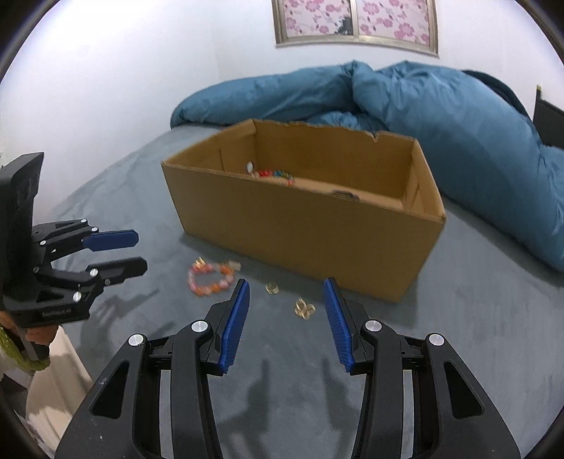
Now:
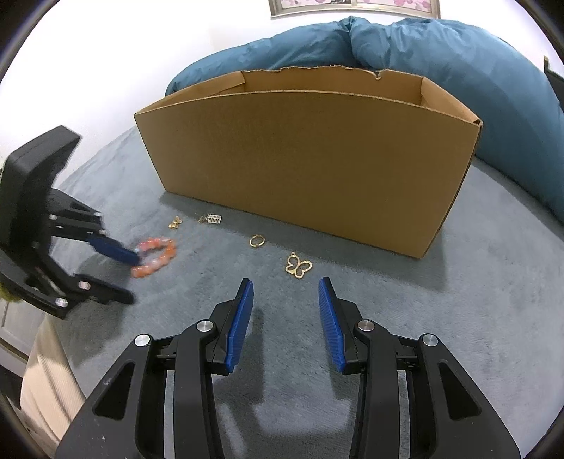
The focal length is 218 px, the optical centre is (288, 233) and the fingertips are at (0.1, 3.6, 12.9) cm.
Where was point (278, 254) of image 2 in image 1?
[289, 298]
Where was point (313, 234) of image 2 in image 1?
[315, 283]
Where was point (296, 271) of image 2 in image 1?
[303, 313]
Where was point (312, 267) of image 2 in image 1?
[315, 310]
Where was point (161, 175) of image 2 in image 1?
[183, 219]
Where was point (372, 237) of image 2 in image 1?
[359, 288]
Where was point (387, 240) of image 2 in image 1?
[371, 290]
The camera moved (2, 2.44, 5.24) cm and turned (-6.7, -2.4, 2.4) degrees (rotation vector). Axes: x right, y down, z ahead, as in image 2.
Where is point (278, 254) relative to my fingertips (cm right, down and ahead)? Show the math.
Same point in image 1: (289, 298)
Lens distortion: small
Corrected for the turn = (289, 298) rotated by (6.7, 2.4, -2.4) degrees = (300, 271)
Parallax in x = 300 - 278 = 22 px
Pixels from centre = 300 - 288 = 12 px
Depth = (focal length · move right - pixels from centre · move ahead) / parallax = (218 · 2 - 12 · 5.24) / 22 = (436 - 62.88) / 22 = 373.12 / 22 = 17.0 cm
Right of the camera = (x - centre x) · depth / focal length = (278 - 288) · 17.0 / 218 = -0.8 cm
Down from the camera = (y - centre y) · depth / focal length = (254 - 233) · 17.0 / 218 = 1.6 cm
Offset = (right, down, depth) - fingertips = (-0.8, 1.6, 17.0) - (0.1, 3.6, 12.9) = (-0.9, -2.0, 4.1) cm
Between the fingers? no
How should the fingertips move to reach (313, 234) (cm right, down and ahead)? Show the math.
Same point in image 1: (315, 283)
Lens distortion: small
Corrected for the turn = (315, 283) rotated by (6.7, 2.4, -2.4) degrees = (325, 256)
Parallax in y = 256 - 234 = 22 px
Pixels from centre = 256 - 233 = 23 px
Depth = (focal length · move down - pixels from centre · move ahead) / parallax = (218 · 2.44 - 23 · 5.24) / 22 = (531.92 - 120.52) / 22 = 411.4 / 22 = 18.7 cm
Right of the camera = (x - centre x) · depth / focal length = (313 - 288) · 18.7 / 218 = 2.1 cm
Down from the camera = (y - centre y) · depth / focal length = (234 - 233) · 18.7 / 218 = 0.1 cm
Offset = (right, down, depth) - fingertips = (2.1, 0.1, 18.7) - (0.1, 3.6, 12.9) = (2.0, -3.5, 5.8) cm
Between the fingers? no
